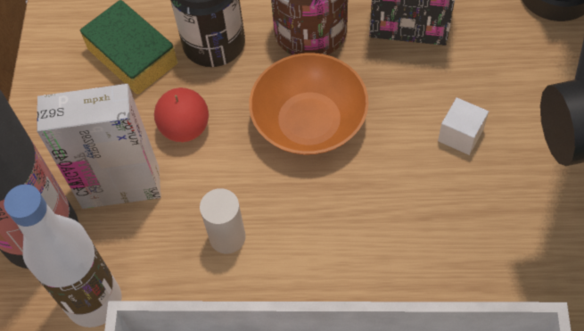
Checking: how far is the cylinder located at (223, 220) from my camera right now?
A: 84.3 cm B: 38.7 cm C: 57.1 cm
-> A: 84.3 cm
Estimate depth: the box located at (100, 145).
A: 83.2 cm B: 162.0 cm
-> A: 83.2 cm
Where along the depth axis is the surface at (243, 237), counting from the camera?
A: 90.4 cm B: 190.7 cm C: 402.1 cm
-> A: 90.4 cm
